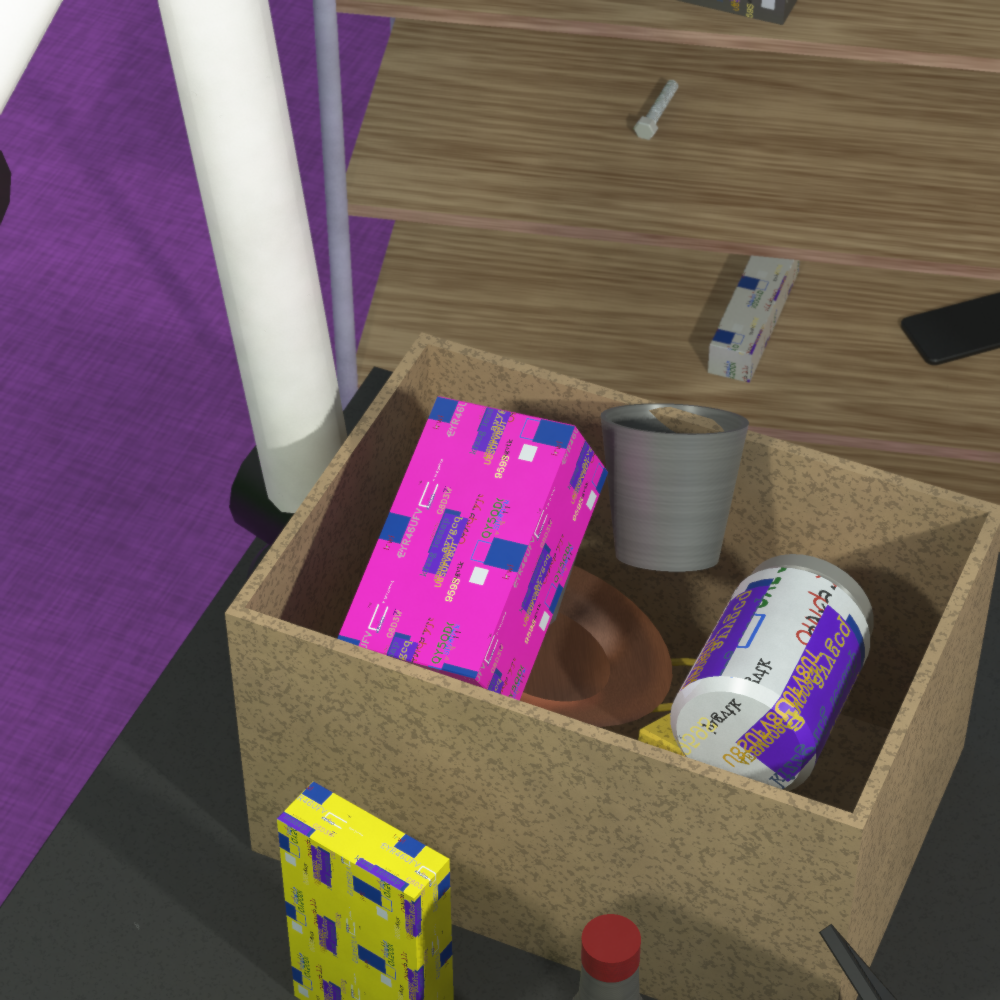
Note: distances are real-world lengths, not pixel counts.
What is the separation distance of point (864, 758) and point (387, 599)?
0.374 m

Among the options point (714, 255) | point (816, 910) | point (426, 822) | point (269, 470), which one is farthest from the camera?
point (714, 255)

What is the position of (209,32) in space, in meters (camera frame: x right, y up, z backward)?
(-0.152, 0.245, -1.442)

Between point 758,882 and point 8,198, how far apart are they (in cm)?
54.9

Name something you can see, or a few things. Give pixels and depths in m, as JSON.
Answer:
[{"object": "box", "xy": [477, 545], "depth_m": 1.555}]

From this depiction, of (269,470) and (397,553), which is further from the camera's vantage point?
(269,470)

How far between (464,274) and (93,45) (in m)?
0.911

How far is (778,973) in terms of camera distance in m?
1.566

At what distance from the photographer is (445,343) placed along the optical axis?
171.7cm

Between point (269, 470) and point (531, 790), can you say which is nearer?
point (531, 790)

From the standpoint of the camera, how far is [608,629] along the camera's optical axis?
169.6 cm

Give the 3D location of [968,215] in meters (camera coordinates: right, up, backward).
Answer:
(0.432, 0.262, -2.536)

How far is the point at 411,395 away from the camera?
5.632ft

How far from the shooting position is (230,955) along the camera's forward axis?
165.9 centimetres

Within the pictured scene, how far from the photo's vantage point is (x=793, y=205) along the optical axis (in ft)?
8.358

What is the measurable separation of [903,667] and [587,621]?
0.205 meters

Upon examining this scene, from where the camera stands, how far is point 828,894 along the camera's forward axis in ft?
4.911

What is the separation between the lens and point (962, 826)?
172.5cm
